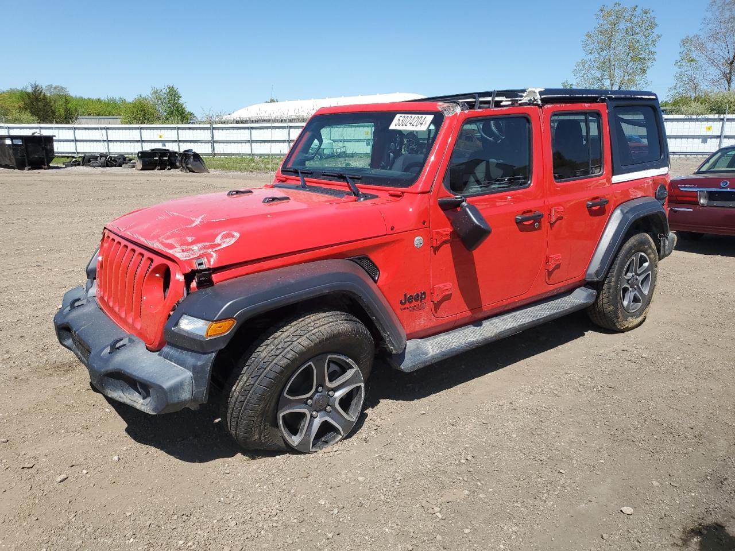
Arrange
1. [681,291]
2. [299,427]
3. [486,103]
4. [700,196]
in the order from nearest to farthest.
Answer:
[299,427], [486,103], [681,291], [700,196]

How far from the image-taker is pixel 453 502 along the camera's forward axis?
2961mm

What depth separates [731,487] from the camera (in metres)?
3.08

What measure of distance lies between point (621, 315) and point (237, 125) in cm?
2848

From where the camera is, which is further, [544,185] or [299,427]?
[544,185]

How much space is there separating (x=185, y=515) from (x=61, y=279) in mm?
4758

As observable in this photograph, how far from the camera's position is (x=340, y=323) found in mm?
3193

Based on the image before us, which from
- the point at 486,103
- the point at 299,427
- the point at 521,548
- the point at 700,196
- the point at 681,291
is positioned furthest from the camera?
the point at 700,196

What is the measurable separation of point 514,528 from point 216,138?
30628mm

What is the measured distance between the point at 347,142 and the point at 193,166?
20.7 metres

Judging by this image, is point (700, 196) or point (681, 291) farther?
point (700, 196)

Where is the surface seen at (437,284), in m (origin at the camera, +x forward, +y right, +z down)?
(3.72, 0.46, 0.06)

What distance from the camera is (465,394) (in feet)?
13.6

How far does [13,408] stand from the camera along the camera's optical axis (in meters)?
3.81

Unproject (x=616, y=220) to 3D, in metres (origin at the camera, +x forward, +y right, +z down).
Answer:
(4.84, 2.11, -0.47)

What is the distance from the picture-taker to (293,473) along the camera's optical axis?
10.5 feet

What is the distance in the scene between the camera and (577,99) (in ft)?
15.1

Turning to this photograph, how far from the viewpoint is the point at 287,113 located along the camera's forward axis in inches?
2677

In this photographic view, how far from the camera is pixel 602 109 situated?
15.7 ft

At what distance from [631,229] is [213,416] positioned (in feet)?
12.8

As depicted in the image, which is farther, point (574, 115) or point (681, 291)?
point (681, 291)

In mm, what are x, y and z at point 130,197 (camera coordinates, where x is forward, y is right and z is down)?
(14312, -5923, -1960)

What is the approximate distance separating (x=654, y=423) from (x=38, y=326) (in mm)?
5106
